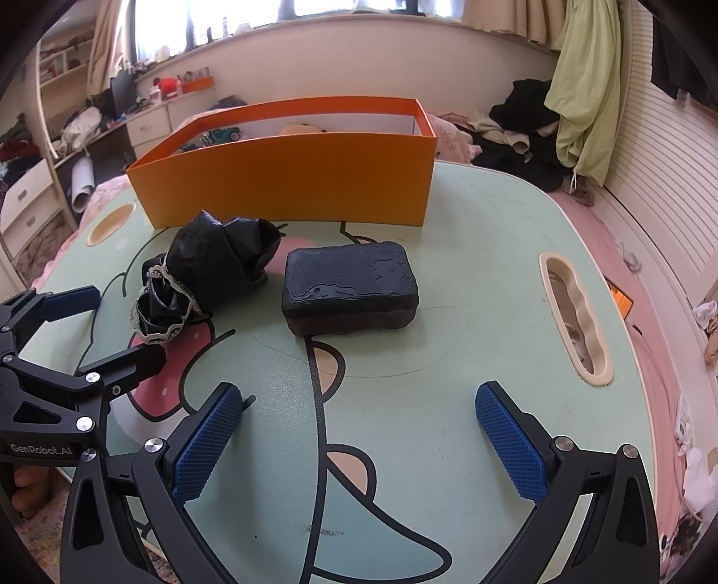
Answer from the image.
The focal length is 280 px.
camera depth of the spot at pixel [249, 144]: 13.7 cm
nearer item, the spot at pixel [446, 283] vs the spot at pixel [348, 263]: The spot at pixel [348, 263]
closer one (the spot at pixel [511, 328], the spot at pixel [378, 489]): The spot at pixel [378, 489]
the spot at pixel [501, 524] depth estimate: 7.5 cm
